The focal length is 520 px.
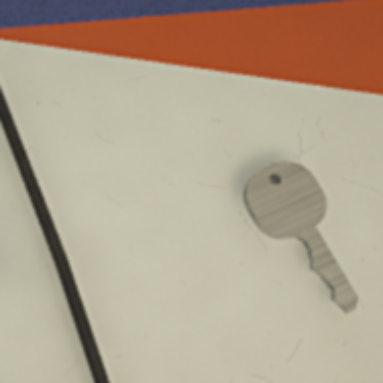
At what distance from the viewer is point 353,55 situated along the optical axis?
221 mm

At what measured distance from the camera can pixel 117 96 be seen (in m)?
0.195

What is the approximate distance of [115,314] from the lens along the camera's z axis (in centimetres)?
16.7

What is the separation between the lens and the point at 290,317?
0.179 meters

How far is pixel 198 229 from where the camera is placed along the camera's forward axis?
183mm

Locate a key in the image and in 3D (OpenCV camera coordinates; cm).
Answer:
(298, 221), at (3.4, 1.1, 18.8)

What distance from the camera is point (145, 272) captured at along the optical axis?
0.572ft
